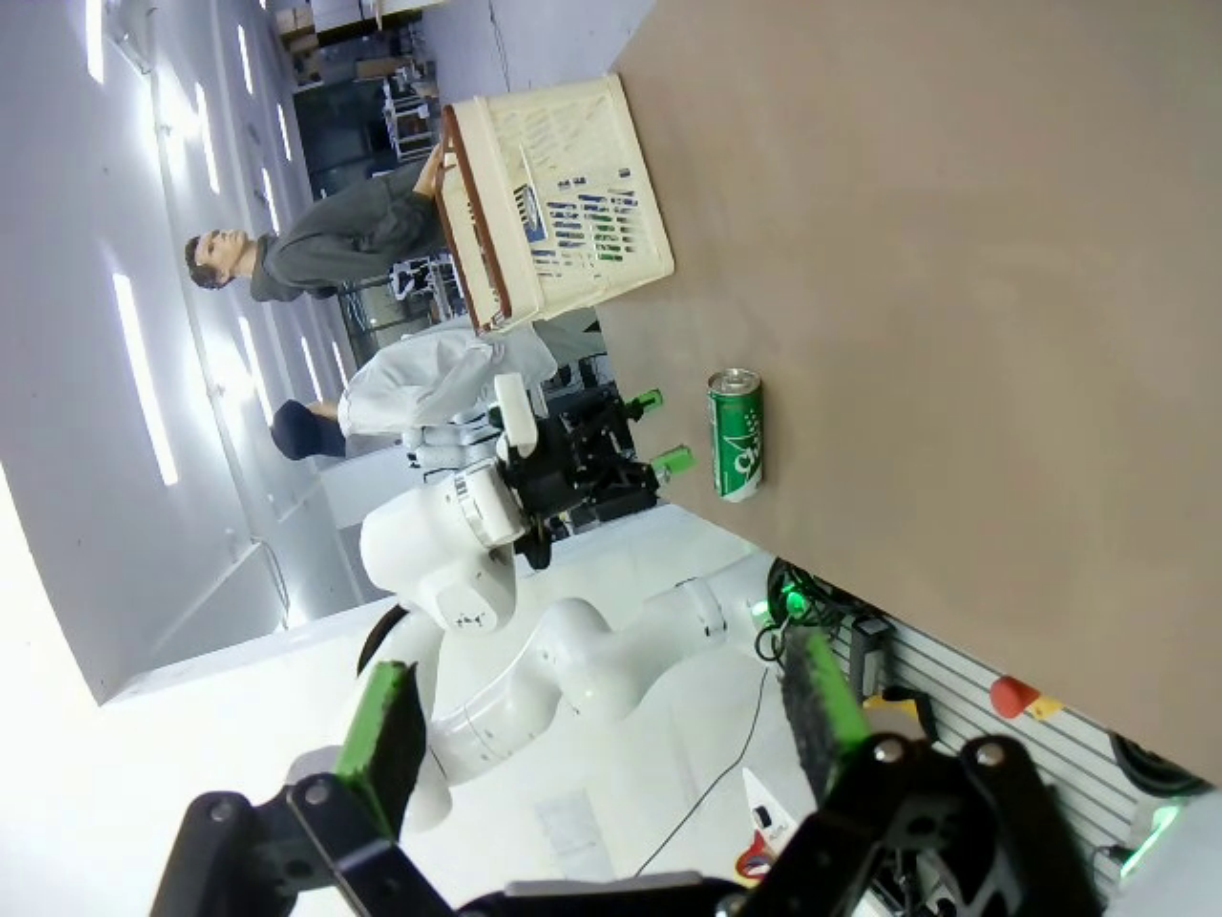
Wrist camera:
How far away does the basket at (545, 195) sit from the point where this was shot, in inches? Around 27.8 in
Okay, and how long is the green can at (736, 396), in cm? Around 13.8 cm
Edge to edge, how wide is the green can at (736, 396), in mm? Around 48 mm
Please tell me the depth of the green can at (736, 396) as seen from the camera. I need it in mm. Around 645 mm
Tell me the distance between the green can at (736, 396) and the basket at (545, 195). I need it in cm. Around 30.6 cm
